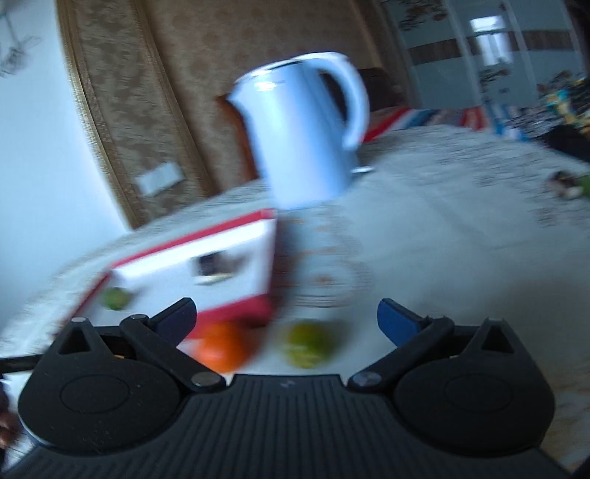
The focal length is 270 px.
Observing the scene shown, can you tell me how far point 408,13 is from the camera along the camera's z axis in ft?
7.755

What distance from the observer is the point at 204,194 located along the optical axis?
4.008 feet

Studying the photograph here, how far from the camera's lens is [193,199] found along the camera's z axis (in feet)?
3.888

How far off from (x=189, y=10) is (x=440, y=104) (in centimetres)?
308.3

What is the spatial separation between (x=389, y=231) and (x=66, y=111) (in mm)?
1238

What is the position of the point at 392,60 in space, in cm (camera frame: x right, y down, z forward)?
(115.3, -186.3, 239.5)

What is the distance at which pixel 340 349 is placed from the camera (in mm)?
173

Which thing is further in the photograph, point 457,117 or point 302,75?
point 457,117

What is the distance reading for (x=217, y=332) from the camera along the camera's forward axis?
184mm

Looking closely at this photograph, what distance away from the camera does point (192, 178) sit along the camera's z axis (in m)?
1.171

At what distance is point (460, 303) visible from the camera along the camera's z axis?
0.536 feet

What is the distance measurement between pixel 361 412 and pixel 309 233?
0.302 metres

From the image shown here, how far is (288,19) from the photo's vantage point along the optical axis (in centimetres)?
150.4

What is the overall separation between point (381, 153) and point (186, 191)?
2.906 ft

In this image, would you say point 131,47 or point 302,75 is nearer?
point 302,75

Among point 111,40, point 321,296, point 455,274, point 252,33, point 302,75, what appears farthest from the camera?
point 252,33

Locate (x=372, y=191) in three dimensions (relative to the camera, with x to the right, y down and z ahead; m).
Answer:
(0.130, -0.063, 0.396)

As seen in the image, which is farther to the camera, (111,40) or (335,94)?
(335,94)

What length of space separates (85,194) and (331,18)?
2.247m

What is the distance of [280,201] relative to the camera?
465 millimetres

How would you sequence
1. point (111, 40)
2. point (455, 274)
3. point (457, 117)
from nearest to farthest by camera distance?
point (455, 274) → point (111, 40) → point (457, 117)

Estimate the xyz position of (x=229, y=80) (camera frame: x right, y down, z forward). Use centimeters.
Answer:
(-30.2, -81.6, 128.8)

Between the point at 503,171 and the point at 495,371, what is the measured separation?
0.377m
